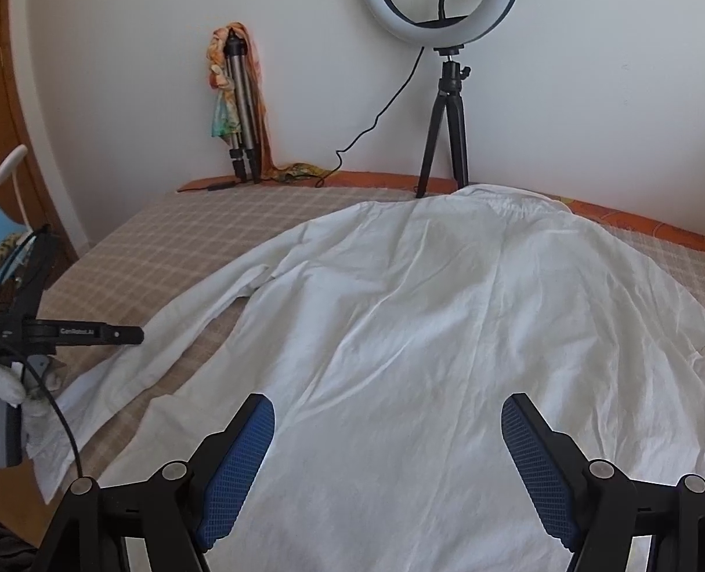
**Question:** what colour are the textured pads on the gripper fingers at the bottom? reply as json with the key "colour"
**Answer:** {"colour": "blue"}

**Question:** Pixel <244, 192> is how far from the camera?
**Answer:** around 0.658 m

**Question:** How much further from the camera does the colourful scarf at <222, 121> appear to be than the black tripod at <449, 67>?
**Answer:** around 0.218 m

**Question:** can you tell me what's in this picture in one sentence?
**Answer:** a white long-sleeved garment is spread out on a checked surface, with gripper fingers in front and a ring light on a tripod behind it.

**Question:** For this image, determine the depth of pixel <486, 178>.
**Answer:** around 0.536 m

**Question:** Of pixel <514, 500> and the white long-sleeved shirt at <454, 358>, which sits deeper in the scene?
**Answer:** the white long-sleeved shirt at <454, 358>

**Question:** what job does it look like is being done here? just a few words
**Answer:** laying out or folding a shirt

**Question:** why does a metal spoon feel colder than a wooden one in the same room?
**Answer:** metal conducts heat away from your hand faster than wood does.

